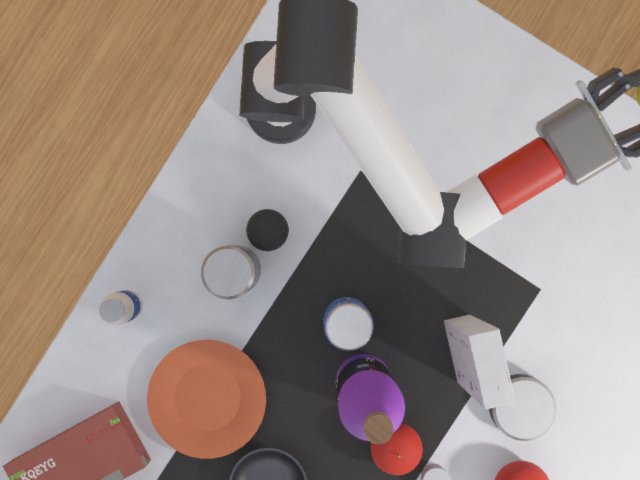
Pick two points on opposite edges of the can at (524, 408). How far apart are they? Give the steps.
Real size ≈ 8.3 cm
Edges: (508, 436), (541, 383)
Size in the image = √((541 - 508)² + (436 - 383)²) = 62 px
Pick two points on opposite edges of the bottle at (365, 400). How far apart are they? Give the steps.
Real size ≈ 7.3 cm
Edges: (339, 414), (396, 385)
Size in the image = √((396 - 339)² + (414 - 385)²) = 64 px
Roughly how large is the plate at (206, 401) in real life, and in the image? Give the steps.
Real size ≈ 15.9 cm
Edges: (206, 340), (206, 458)
Size in the image = 458 - 340 = 118 px
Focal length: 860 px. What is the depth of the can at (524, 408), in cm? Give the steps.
Depth = focal length · real size / size in the image = 860 · 8.3 / 62 = 115.1 cm
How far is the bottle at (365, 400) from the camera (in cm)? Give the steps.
Depth = focal length · real size / size in the image = 860 · 7.3 / 64 = 98.1 cm
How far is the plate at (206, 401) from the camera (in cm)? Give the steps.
Depth = focal length · real size / size in the image = 860 · 15.9 / 118 = 115.9 cm
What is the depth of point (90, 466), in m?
1.135
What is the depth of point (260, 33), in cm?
117.8
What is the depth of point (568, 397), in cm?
117.6
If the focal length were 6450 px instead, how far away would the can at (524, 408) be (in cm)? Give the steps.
Depth = focal length · real size / size in the image = 6450 · 8.3 / 62 = 863.5 cm
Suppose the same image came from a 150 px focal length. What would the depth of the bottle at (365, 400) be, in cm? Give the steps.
Depth = focal length · real size / size in the image = 150 · 7.3 / 64 = 17.1 cm
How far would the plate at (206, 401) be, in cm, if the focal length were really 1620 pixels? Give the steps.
Depth = focal length · real size / size in the image = 1620 · 15.9 / 118 = 218.3 cm
